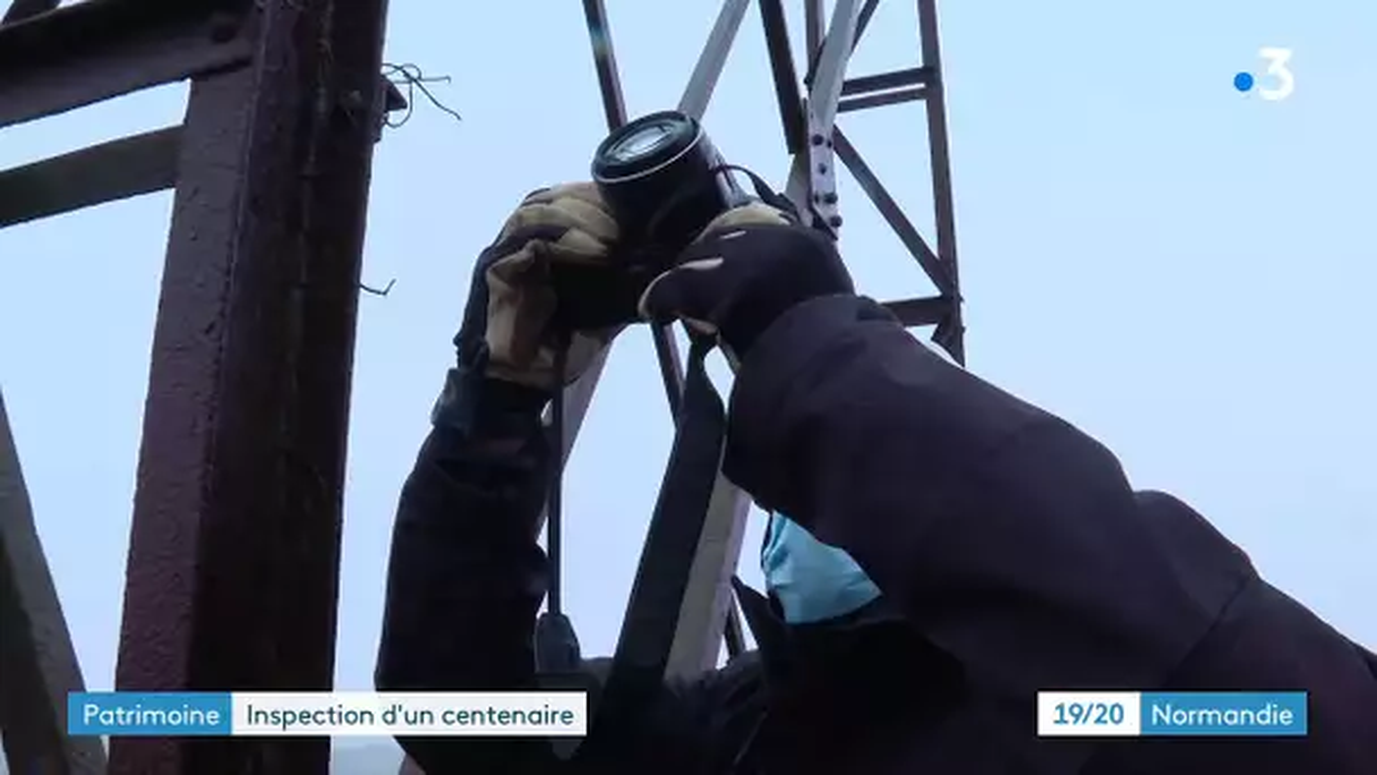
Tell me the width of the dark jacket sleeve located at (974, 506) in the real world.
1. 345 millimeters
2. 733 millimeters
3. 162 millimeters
3
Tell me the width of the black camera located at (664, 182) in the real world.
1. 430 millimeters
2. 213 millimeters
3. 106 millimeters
3
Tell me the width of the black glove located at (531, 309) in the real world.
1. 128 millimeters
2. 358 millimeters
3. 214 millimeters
1
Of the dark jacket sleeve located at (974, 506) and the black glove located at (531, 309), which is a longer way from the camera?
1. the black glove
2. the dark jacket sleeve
1
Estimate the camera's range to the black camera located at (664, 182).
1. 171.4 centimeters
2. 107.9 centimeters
1
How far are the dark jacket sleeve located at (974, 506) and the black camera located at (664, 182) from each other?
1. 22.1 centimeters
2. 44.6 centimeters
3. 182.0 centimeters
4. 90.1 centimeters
2
